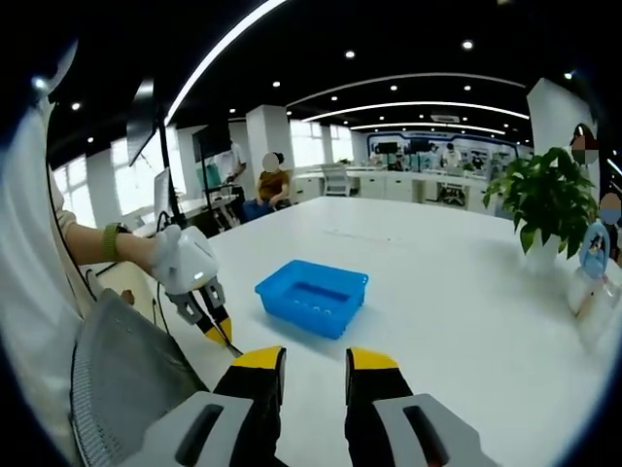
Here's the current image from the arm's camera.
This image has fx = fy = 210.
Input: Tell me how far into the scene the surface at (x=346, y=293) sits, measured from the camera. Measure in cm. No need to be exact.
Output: Looks like 37 cm.
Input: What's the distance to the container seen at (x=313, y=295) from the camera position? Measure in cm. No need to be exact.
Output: The depth is 39 cm.
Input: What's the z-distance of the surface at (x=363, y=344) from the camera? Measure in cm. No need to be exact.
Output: 27 cm, roughly.
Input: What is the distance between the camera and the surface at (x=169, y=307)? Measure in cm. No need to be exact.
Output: Looks like 38 cm.
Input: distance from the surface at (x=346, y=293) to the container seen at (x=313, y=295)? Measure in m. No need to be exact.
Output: approx 0.06 m
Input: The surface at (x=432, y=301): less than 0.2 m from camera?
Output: No
